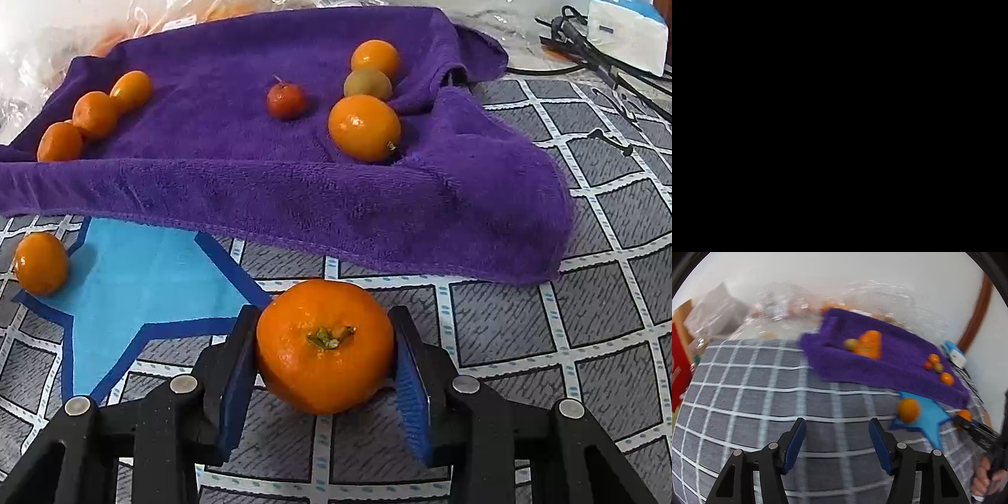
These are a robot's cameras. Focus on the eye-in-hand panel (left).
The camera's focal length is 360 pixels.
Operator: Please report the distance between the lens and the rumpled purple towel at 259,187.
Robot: About 13.7 centimeters.
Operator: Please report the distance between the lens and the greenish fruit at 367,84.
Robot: About 19.2 centimeters.
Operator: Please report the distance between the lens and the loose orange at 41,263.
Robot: About 14.4 centimeters.
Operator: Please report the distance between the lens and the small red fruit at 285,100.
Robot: About 20.3 centimeters.
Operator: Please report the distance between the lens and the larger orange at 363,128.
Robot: About 16.3 centimeters.
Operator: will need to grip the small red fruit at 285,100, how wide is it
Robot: About 2.5 centimeters.
